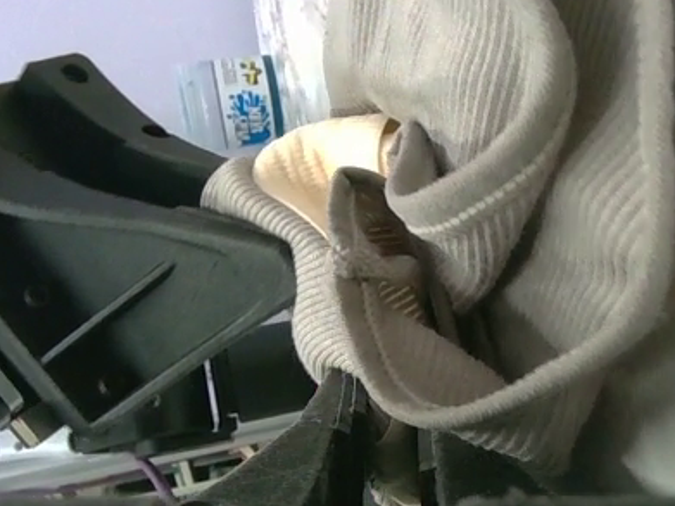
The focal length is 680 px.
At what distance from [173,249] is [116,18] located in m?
0.527

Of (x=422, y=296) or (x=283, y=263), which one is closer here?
(x=422, y=296)

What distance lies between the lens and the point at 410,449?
0.129 metres

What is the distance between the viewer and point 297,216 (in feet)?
0.492

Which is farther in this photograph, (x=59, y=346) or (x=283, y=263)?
(x=59, y=346)

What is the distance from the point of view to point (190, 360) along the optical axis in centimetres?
17.6

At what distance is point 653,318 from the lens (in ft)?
0.249

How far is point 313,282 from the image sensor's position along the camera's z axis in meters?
0.143

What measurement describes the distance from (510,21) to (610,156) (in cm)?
2.2

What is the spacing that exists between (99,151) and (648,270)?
0.574ft

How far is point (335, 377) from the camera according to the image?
0.434ft

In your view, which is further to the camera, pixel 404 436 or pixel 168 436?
pixel 168 436

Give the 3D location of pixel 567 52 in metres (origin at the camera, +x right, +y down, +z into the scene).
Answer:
(0.029, -0.025, 0.083)

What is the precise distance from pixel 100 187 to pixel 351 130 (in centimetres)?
9.8

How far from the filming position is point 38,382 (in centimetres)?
18.7

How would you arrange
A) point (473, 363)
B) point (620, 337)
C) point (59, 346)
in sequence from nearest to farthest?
point (620, 337) < point (473, 363) < point (59, 346)

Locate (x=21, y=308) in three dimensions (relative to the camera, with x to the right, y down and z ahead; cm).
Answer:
(-8.2, 1.5, 18.7)

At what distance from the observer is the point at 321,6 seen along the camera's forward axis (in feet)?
0.865

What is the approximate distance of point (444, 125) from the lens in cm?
11.0

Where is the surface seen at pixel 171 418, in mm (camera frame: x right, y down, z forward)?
(-95, 97, 403)

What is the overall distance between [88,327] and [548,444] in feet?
0.420

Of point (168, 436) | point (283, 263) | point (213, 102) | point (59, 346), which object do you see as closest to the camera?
point (283, 263)
